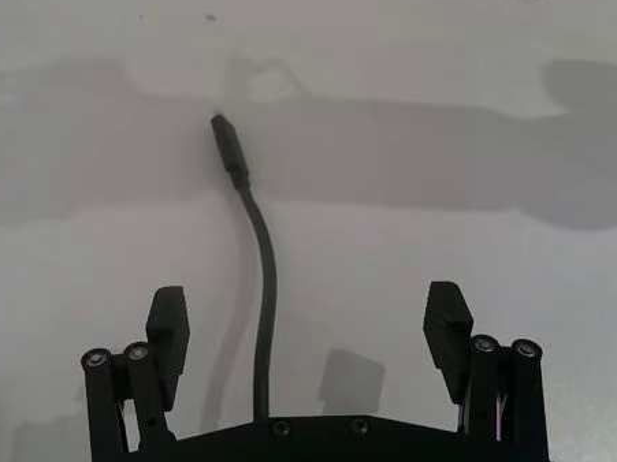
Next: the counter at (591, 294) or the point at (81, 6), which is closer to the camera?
Pretty sure it's the counter at (591, 294).
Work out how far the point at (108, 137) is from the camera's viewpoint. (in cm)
The point at (108, 137) sits about 28.3 cm away.
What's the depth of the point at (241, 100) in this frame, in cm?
About 30.9 cm from the camera.
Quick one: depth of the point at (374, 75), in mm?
I'd estimate 327 mm.
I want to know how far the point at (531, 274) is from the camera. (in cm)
It's about 24.9 cm away.
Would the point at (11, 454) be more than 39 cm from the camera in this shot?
no
